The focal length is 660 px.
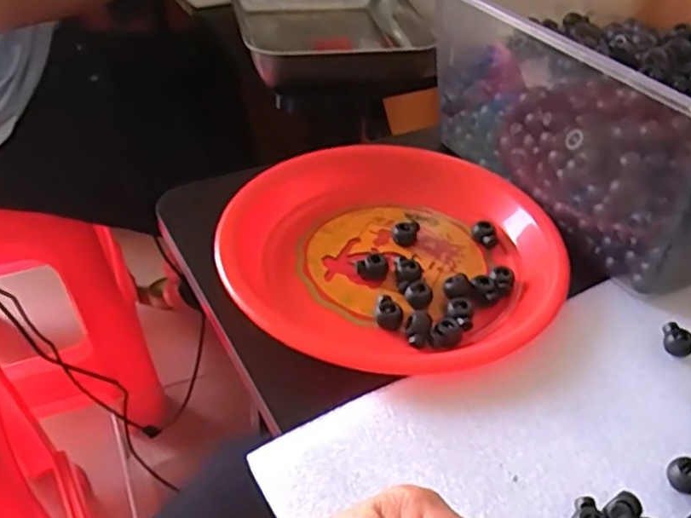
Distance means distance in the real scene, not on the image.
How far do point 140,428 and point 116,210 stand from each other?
1.406ft

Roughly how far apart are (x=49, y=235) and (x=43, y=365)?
226mm

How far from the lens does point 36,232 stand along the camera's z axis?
93.8 centimetres

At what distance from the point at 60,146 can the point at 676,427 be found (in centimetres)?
97.9

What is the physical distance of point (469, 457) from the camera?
0.33 meters

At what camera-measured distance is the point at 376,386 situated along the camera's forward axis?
0.37 meters

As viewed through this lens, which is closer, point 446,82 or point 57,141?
point 446,82

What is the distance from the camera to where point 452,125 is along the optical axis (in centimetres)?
56.2

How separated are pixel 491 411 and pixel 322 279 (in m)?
0.15

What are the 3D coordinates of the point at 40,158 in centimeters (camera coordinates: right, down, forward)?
(-47.2, -15.7, 105.3)

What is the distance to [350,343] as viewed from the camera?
381 millimetres

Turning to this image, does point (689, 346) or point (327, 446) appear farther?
point (689, 346)

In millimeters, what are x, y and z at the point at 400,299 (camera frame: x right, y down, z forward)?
(36, 26, 422)

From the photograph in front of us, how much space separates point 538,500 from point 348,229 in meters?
0.24

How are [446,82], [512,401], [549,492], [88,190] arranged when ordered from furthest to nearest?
[88,190], [446,82], [512,401], [549,492]

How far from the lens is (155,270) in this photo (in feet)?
4.87

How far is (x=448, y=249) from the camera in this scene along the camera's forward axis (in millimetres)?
471

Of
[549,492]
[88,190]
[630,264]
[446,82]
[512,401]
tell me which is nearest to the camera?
[549,492]

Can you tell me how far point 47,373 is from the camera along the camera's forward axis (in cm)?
106.0

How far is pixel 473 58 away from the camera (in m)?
0.56

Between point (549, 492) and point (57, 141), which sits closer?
point (549, 492)

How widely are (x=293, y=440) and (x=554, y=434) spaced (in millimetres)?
137

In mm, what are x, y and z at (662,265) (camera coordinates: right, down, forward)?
(203, 4, 408)
